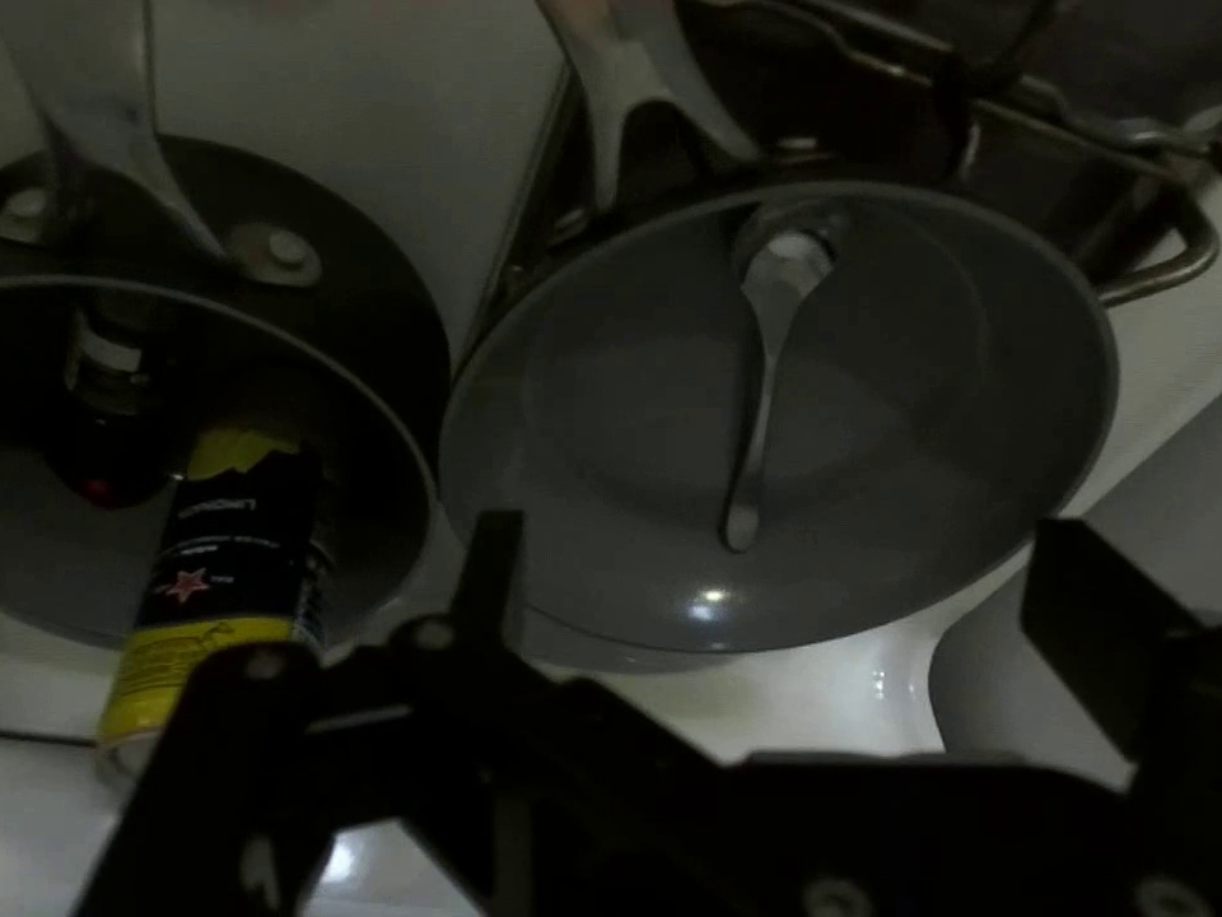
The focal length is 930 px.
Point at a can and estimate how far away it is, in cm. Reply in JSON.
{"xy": [246, 555], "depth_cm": 28.3}
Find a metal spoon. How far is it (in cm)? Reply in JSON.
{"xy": [789, 265], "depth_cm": 28.5}
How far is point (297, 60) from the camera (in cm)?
27.5
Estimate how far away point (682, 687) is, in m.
0.474
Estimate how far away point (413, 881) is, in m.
0.348
